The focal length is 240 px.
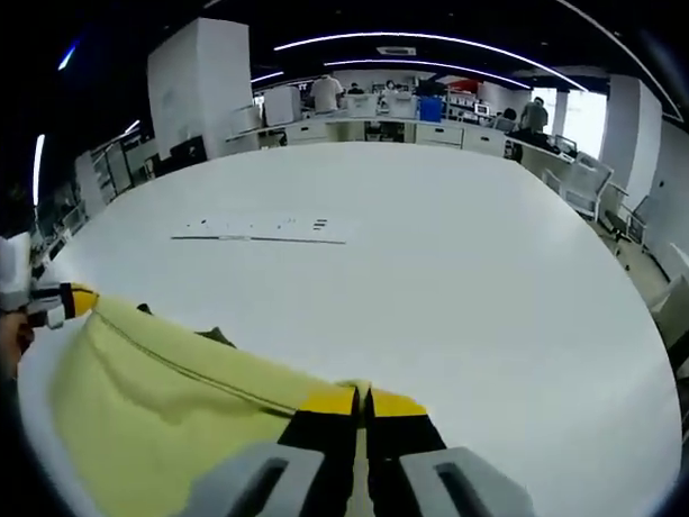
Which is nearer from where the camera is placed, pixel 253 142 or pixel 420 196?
pixel 420 196

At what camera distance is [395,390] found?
12.0cm

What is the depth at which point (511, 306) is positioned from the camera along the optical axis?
159 millimetres

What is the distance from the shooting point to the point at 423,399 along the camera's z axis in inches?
4.44

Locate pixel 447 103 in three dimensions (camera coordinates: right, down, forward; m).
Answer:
(2.390, -3.814, 4.434)

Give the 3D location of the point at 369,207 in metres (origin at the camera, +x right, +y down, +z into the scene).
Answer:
(0.032, -0.069, 0.310)

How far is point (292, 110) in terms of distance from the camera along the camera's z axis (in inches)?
74.65

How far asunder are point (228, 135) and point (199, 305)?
286.3 cm

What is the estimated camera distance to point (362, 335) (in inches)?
6.08

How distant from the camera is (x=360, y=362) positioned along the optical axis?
0.14 meters

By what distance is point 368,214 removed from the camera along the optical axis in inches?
11.62

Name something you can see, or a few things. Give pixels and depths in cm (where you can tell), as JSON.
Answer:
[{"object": "strip", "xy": [261, 233], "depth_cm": 27.9}, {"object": "yellow garment", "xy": [154, 407]}, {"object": "blue bin", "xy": [431, 108], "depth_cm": 170.1}]

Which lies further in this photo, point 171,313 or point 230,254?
point 230,254

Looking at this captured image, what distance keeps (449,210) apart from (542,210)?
0.693ft

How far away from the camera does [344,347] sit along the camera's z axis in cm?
14.7

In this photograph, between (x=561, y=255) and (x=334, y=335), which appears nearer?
(x=334, y=335)

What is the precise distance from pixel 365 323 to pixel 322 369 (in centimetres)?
4.6

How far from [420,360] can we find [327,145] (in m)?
0.74
